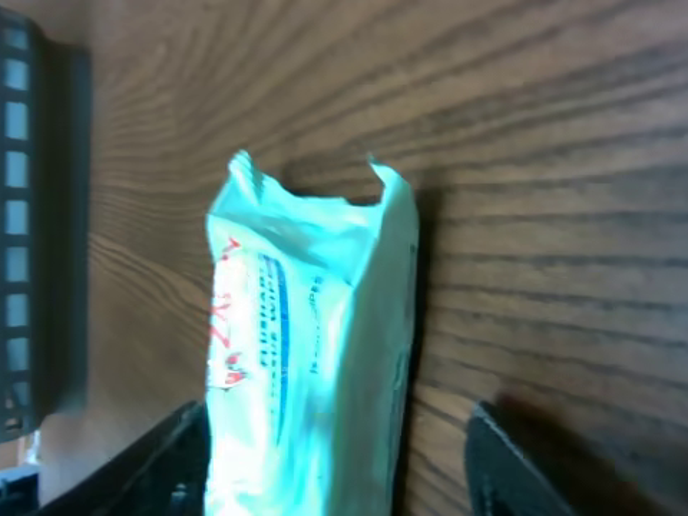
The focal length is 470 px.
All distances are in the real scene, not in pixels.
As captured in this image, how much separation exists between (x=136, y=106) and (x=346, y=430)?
0.263 metres

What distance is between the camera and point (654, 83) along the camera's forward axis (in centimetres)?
8.1

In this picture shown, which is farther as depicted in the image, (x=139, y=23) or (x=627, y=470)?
(x=139, y=23)

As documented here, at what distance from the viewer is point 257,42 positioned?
18.2 centimetres

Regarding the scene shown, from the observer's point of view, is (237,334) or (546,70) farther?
(237,334)

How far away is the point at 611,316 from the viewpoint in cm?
8.7

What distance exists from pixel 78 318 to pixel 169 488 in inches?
15.07

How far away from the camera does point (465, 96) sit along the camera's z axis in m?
0.110

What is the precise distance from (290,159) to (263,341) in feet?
0.234

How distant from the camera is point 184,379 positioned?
0.241 m

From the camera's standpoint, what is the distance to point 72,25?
43.8 centimetres

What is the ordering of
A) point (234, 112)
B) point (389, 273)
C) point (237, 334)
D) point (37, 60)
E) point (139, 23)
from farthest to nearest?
point (37, 60), point (139, 23), point (234, 112), point (237, 334), point (389, 273)

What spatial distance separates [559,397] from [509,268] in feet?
0.092

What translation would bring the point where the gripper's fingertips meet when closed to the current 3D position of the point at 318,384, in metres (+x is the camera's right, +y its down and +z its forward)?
(-0.004, -0.004, 0.018)

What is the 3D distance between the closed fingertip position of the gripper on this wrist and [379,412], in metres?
0.024

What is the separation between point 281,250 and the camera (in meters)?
0.119

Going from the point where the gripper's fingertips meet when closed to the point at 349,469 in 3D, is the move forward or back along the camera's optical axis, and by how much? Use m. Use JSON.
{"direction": "forward", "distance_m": 0.019}

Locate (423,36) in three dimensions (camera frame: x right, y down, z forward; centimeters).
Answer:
(2.0, -5.7, 11.9)

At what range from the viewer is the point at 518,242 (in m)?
0.101

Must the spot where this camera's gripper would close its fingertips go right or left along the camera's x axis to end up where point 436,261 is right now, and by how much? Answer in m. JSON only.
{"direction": "right", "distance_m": 0.025}

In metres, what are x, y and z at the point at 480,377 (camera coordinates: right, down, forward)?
(0.032, 0.028, 0.108)

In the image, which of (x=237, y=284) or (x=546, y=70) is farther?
(x=237, y=284)

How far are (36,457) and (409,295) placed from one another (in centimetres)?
77.7

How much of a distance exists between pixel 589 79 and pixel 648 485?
75mm

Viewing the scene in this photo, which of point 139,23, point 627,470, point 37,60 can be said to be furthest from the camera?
point 37,60

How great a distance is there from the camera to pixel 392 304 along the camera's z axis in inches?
4.36

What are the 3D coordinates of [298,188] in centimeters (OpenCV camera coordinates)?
(-1.6, -2.4, 16.2)
